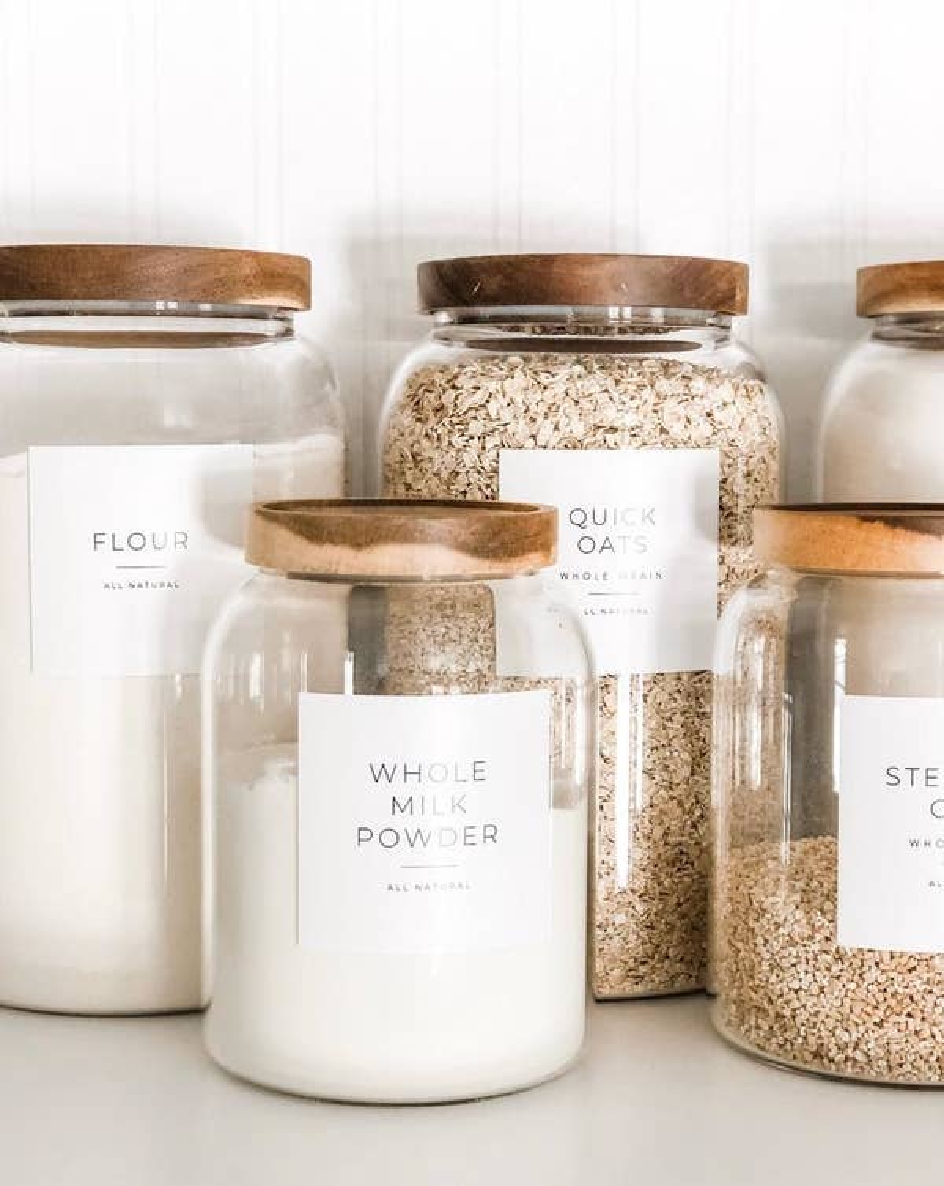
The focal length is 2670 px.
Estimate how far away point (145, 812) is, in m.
0.959
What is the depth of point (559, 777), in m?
0.911
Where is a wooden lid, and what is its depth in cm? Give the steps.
Pixel: (584, 280)
Endpoints: (417, 280), (744, 283)
Size in pixels = √((744 − 417)² + (283 − 280)²) = 327 px
Actual size ≈ 11.7 cm
Distance from the camera = focal length × actual size ÷ size in pixels = 2670 × 11.7 ÷ 327 = 95.5 cm
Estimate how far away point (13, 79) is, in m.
1.088
